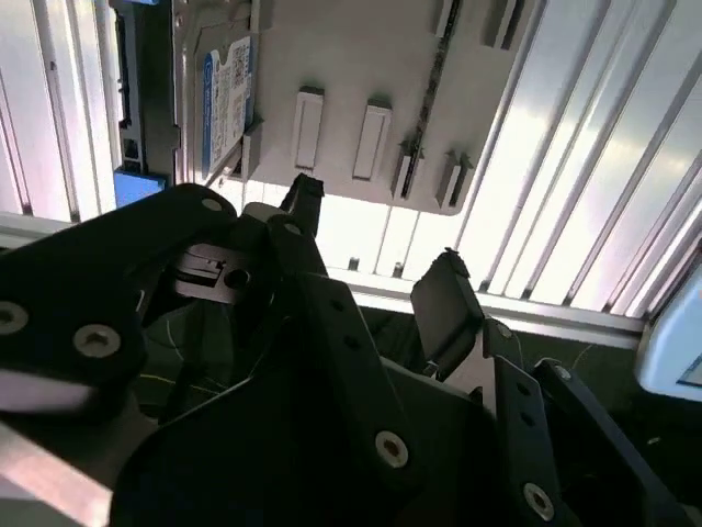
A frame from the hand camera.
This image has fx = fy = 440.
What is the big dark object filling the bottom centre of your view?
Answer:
It is a black robotic gripper with jointed fingers.
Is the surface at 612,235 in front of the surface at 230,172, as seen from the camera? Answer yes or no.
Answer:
No
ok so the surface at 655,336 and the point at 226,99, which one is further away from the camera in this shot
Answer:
The surface at 655,336 is further away.
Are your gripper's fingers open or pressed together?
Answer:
The fingers are open, with a gap between their tips.
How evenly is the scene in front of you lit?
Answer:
The lighting is uneven, with bright glare on the ribbed metal surface and deep shadow on the gripper.
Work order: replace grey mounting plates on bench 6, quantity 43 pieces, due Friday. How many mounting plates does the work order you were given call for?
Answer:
43 pieces
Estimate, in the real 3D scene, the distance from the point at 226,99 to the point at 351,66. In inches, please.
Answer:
Best guess: 4.0 inches.
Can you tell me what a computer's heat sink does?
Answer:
A heat sink draws heat away from a component such as the processor so it doesn't overheat.
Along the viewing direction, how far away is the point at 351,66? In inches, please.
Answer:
Close to 11.4 inches.
